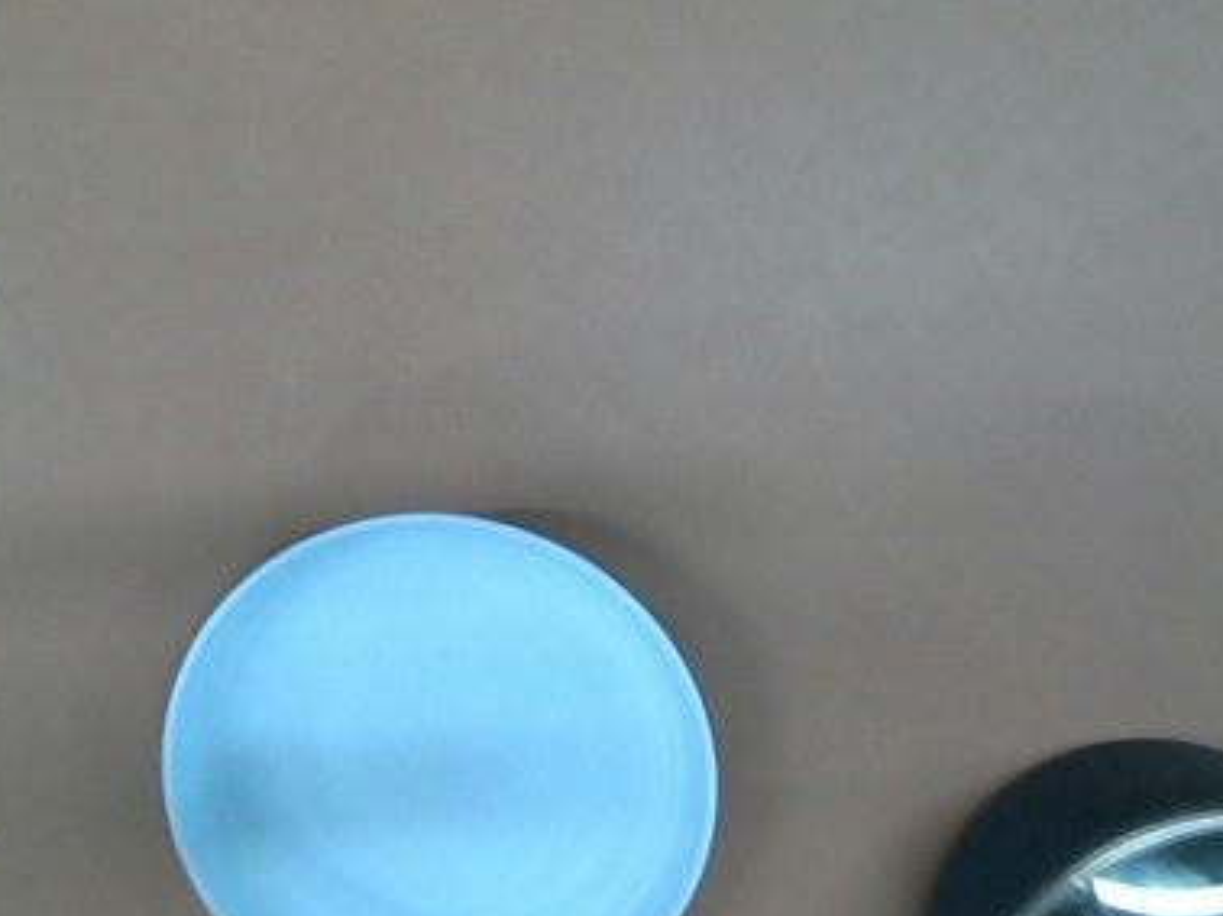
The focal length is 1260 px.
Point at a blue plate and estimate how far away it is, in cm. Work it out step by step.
Pixel: (441, 778)
Edge pixels: (163, 776), (716, 776)
Size in pixels = 716 - 163 = 553 px
True size ≈ 19.8 cm
Depth = focal length * true size / size in pixels = 1260 * 19.8 / 553 = 45.1 cm
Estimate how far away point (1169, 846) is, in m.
0.373
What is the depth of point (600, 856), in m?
0.467
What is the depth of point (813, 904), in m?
0.474
